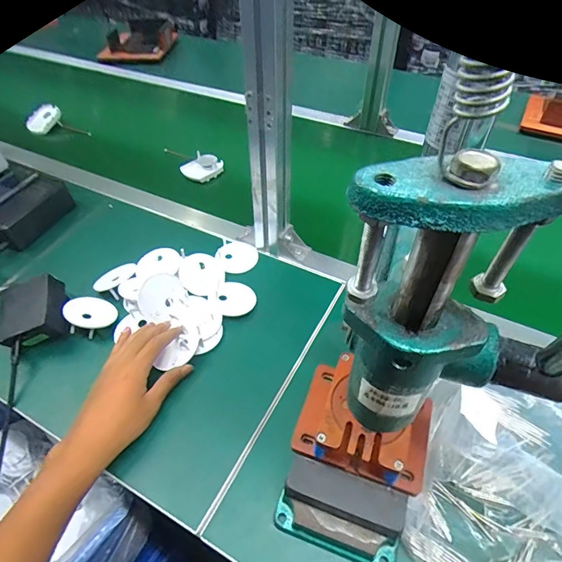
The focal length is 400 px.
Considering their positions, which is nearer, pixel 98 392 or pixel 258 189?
pixel 98 392

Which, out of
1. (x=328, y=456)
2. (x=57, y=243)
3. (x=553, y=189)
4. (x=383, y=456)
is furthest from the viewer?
(x=57, y=243)

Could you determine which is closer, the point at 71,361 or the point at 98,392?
the point at 98,392

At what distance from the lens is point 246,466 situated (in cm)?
40.0

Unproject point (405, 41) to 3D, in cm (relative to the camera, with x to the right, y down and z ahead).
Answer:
(58.1, -111.5, 184.1)

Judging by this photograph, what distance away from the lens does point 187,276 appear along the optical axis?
1.785 ft

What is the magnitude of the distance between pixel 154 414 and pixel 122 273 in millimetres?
209

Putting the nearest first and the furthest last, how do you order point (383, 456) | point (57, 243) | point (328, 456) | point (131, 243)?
point (383, 456) → point (328, 456) → point (57, 243) → point (131, 243)

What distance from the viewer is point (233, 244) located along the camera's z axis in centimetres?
59.3

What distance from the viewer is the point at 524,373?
0.698 ft

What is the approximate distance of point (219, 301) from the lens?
0.522m

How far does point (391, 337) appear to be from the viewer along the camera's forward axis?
0.598 ft

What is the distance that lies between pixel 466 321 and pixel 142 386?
337 millimetres

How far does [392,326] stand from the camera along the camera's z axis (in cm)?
18.7

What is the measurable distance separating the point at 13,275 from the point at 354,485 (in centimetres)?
51.9

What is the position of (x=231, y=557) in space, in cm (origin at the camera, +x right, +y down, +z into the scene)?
(-4.4, 24.2, 34.7)

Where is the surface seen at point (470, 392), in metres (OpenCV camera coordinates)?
(0.178, 0.104, 0.372)

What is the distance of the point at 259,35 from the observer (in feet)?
1.250

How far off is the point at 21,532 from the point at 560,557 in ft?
1.505

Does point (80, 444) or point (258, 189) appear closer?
point (80, 444)

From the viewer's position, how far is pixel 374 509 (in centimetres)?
32.5

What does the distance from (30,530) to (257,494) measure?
199mm

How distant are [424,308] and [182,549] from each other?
3.216 ft
